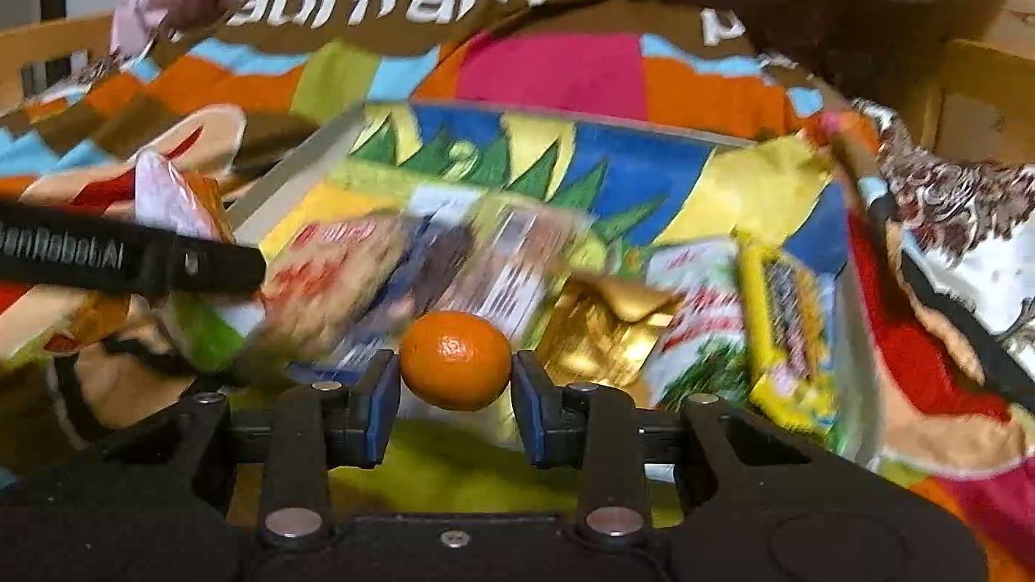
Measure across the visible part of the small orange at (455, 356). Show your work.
True size ≈ 2.5 cm
Endpoints: (445, 409), (464, 313)
Size in pixels = √((464 − 445)² + (409 − 313)²) = 98 px
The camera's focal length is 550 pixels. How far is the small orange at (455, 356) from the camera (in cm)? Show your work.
Distance from the camera = focal length × true size ÷ size in pixels = 550 × 2.5 ÷ 98 = 14.0 cm
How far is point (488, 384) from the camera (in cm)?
12.9
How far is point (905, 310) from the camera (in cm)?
20.0
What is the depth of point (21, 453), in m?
0.174
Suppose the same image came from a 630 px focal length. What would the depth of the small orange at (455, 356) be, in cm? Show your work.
Distance from the camera = focal length × true size ÷ size in pixels = 630 × 2.5 ÷ 98 = 16.1 cm
